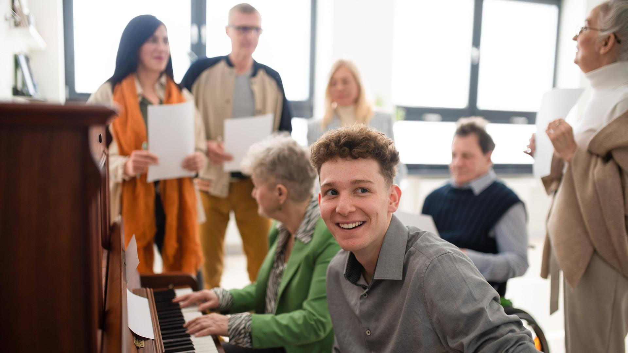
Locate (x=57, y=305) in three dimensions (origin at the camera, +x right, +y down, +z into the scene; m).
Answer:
(-0.35, 0.18, 0.63)

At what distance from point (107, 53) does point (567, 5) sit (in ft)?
18.5

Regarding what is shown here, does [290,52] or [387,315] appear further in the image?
[290,52]

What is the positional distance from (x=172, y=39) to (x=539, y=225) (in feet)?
17.2

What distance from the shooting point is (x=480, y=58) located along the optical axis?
5703 millimetres

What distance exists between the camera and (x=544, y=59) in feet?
19.6

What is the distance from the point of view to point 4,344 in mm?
621

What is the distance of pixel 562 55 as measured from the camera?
5855 millimetres

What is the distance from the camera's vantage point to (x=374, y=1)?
492cm

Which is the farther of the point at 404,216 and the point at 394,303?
the point at 404,216

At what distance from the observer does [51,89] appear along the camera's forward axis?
2.64 m

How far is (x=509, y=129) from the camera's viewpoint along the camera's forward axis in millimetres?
5938

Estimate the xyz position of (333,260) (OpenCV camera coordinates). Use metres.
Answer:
(0.06, 0.24, 1.31)

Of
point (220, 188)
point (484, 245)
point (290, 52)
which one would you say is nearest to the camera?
point (484, 245)

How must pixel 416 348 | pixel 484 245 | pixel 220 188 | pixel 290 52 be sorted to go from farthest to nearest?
pixel 290 52, pixel 220 188, pixel 484 245, pixel 416 348

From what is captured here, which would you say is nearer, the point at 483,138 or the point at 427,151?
the point at 483,138

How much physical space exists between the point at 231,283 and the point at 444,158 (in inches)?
124

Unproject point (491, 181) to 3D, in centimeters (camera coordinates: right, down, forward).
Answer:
(82, 2, 213)

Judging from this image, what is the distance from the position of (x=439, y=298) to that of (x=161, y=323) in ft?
3.03

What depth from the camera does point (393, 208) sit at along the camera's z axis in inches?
45.9

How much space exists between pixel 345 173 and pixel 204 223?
168 centimetres

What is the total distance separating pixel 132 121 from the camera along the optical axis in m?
1.96

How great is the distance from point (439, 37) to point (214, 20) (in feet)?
8.85
